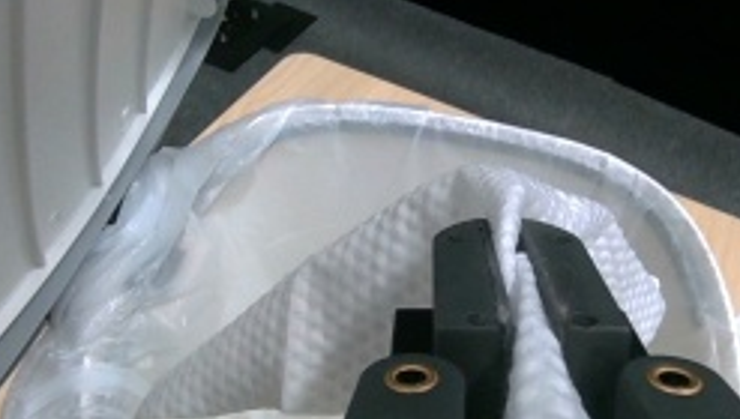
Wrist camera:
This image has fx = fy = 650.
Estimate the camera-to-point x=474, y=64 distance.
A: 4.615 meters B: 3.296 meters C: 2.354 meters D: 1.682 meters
D: 1.682 meters
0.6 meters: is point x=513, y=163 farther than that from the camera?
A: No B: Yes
A: No
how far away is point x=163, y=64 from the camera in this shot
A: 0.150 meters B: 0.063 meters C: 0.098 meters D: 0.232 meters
D: 0.232 meters
